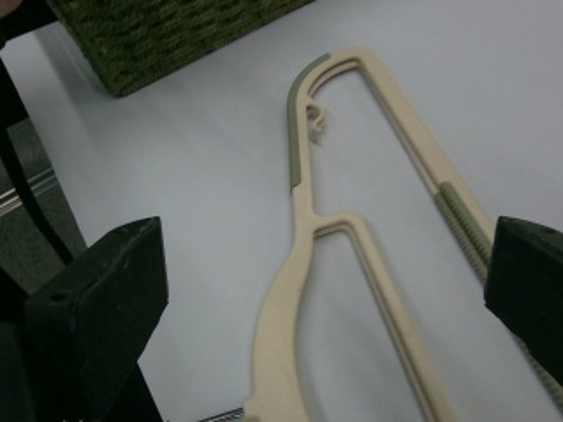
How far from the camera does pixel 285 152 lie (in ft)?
0.786

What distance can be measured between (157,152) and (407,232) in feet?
0.554

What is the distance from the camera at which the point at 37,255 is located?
971 millimetres

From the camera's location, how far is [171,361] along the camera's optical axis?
0.174 metres

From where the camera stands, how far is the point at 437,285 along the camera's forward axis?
174mm

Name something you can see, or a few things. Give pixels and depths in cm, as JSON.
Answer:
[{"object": "ribbed grey strip", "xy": [460, 231], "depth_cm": 18.6}]

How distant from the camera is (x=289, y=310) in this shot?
0.173 m

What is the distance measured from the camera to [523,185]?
0.197m

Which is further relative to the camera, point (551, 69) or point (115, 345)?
point (551, 69)

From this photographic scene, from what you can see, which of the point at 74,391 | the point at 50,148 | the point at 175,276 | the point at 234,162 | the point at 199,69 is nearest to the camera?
the point at 74,391

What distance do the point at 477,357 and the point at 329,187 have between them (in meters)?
0.111

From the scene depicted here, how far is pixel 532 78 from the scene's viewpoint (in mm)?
242

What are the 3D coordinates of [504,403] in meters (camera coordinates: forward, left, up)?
(0.143, -0.085, -0.074)

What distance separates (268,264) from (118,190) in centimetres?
11.5

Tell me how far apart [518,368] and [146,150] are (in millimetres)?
241

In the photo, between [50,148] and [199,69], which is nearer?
[50,148]

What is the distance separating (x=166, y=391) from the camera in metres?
0.167

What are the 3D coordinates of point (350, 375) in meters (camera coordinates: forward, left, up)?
(0.158, -0.029, -0.069)
